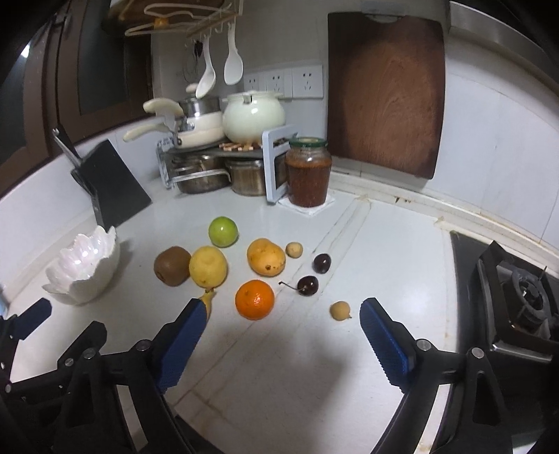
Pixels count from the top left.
What is the distance between the camera and the jar seen at column 308, row 172 in centimetres? Digits only.
42.0
Depth of the knife block seen at column 111, row 188 from the viewer in centimetres? Digits only.
40.9
Find the depth of the spot at pixel column 203, row 222. Give it in centimetres. Digits only.
44.7
Quick one: depth of the wooden cutting board seen at column 388, row 94 in centimetres? Digits only.
33.7
I'd like the distance from the camera to the spot at pixel column 249, row 285. Give it in centimetres. Digits only.
25.0
camera to the spot at pixel column 343, row 93 distance pls
Give it in centimetres. Digits only.
39.0
